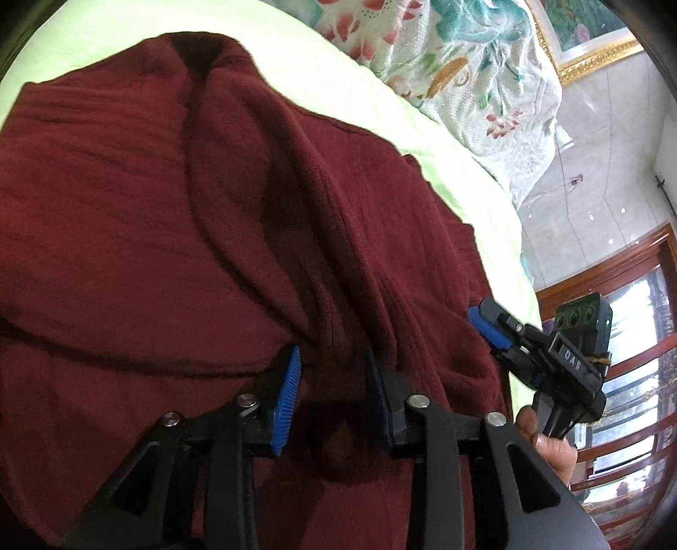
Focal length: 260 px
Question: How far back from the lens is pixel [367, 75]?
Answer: ~0.303 meters.

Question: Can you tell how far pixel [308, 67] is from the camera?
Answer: ~0.213 meters.

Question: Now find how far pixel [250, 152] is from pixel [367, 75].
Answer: ~0.329 meters.

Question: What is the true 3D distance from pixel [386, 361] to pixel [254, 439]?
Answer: ~0.062 meters.

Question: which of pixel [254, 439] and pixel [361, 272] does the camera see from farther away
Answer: Pixel [361, 272].

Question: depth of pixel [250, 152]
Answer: ~0.114 meters.

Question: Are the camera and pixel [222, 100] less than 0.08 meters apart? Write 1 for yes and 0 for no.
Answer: 0

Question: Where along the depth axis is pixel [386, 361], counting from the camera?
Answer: ~0.104 meters.

